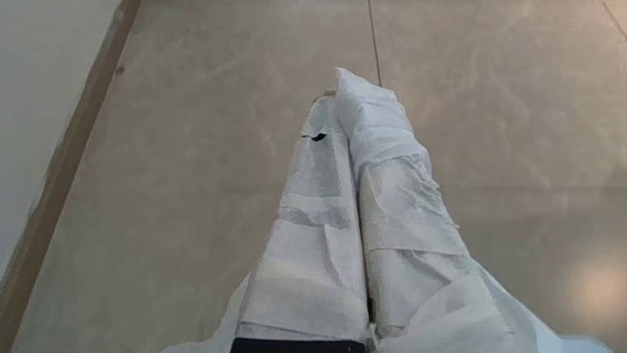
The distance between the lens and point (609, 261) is 906 mm.
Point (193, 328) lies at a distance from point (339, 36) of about 772 mm.
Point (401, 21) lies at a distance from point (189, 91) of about 554 mm.
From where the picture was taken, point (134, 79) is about 1174 mm away.
